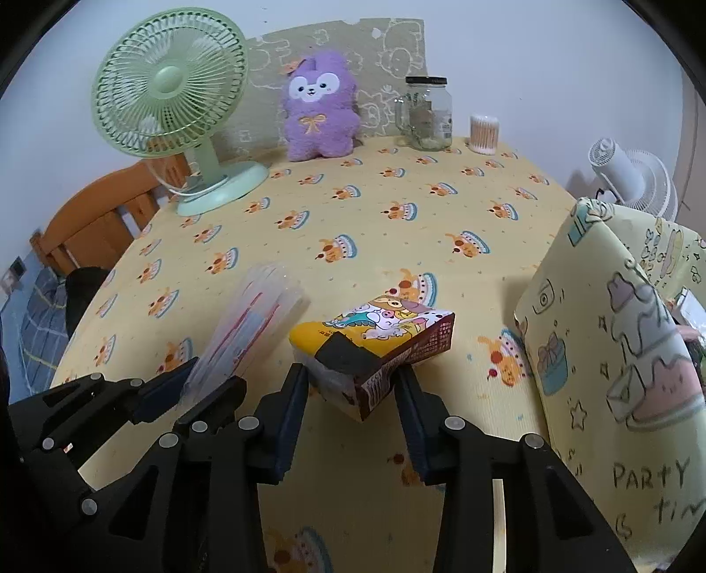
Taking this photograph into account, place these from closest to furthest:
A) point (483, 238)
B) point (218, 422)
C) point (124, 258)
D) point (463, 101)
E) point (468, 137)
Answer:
point (218, 422), point (483, 238), point (124, 258), point (463, 101), point (468, 137)

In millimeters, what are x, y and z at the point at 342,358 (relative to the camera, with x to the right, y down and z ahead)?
(-3, 21, 106)

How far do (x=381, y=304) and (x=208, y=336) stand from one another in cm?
14.0

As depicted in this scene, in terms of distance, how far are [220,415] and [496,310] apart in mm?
182

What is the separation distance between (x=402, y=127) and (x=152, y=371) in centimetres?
51.3

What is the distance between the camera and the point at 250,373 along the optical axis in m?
0.17

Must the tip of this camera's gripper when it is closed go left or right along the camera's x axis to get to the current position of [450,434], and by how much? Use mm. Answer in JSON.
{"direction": "right", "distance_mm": 28}

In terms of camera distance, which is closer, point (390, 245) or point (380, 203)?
point (390, 245)

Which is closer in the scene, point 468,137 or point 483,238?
point 483,238

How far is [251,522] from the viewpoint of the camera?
42mm

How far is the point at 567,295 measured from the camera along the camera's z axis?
3.75 inches

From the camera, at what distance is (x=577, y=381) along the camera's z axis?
84mm

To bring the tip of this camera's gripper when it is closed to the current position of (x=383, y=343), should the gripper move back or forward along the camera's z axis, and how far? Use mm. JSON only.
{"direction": "back", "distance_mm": 18}

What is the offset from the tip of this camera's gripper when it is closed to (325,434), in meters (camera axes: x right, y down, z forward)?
(-0.015, 0.034, 0.005)

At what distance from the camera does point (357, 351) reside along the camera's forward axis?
108 millimetres

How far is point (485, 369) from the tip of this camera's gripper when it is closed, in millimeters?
82

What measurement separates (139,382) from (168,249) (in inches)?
10.42

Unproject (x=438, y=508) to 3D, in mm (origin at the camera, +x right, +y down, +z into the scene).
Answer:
(43, 100, 99)

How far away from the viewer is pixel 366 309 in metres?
0.13

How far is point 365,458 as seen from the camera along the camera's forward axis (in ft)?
0.40

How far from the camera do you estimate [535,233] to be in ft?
0.74

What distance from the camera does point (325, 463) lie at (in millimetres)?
124

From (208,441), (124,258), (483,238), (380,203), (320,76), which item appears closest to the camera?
(208,441)

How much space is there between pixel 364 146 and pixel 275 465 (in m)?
0.53

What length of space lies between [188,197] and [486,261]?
431mm

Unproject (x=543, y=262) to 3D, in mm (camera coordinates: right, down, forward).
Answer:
(101, -22, 116)

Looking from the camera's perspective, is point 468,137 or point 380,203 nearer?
point 380,203
